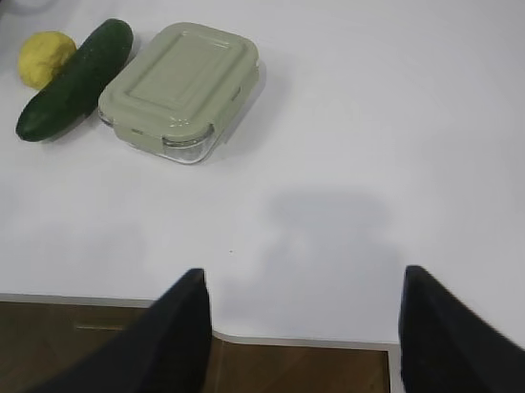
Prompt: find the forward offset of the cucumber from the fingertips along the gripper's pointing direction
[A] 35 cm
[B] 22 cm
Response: [A] 35 cm

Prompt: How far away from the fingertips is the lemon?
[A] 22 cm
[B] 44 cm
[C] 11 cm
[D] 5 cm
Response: [B] 44 cm

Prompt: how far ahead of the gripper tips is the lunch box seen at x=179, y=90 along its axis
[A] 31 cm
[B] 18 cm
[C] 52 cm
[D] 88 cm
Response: [A] 31 cm

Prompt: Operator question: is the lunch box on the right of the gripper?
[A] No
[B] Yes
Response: [A] No

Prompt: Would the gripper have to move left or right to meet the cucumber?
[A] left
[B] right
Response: [A] left

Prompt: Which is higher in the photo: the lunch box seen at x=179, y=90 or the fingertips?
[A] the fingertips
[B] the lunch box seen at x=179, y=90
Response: [B] the lunch box seen at x=179, y=90

